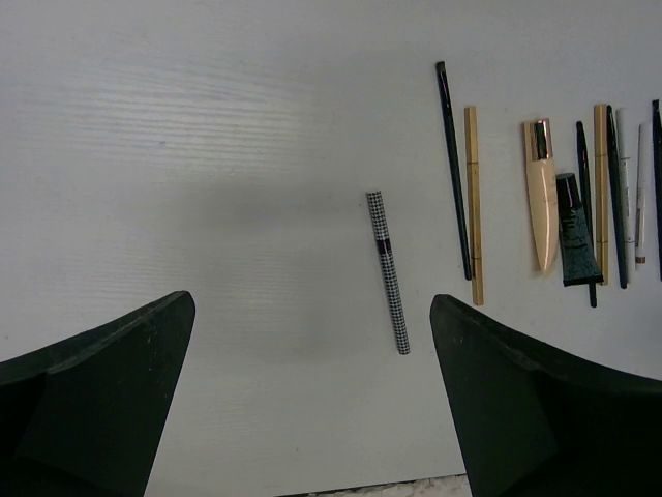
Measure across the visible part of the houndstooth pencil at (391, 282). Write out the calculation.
Real size ≈ 12.9 cm
Endpoints: (373, 191), (405, 353)
Size in the image = √((405 − 373)² + (353 − 191)²) = 165 px
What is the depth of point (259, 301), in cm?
28.5
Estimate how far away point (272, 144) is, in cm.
26.5
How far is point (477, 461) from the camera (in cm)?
10.5
